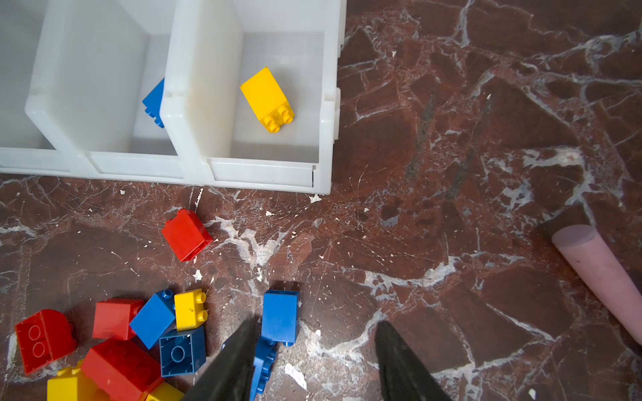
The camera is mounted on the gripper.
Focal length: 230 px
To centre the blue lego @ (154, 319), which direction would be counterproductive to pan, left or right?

right

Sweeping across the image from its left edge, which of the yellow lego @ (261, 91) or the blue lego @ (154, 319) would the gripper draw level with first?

the blue lego

